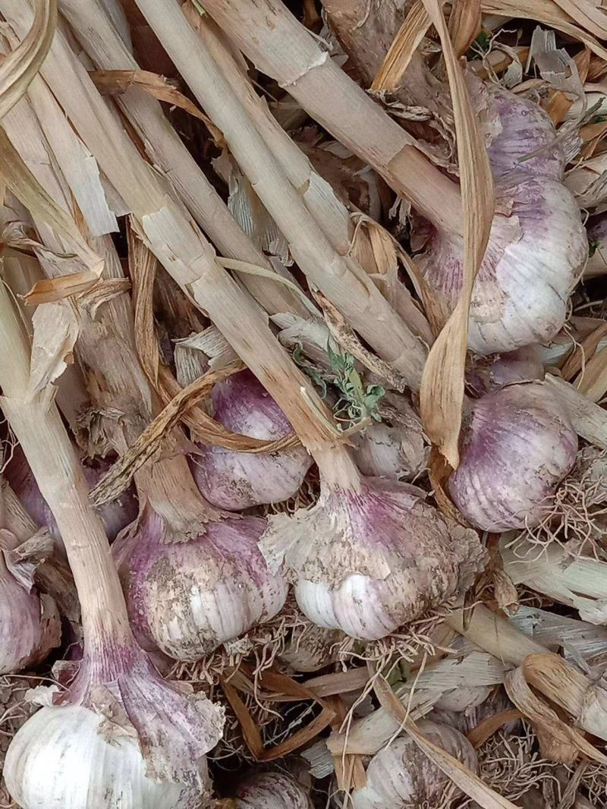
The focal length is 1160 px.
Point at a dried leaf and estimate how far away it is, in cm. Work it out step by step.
Position in the image: (150, 88)
Edge pixels: (91, 70), (221, 135)
Apparent span = sqrt((221 - 91)^2 + (135 - 70)^2) = 145 px
True span ≈ 4.2 cm
Depth = focal length * true span / apparent span = 1160 * 4.2 / 145 = 33.6 cm
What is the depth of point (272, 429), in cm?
35.8
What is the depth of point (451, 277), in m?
0.359
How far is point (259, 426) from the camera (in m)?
0.358
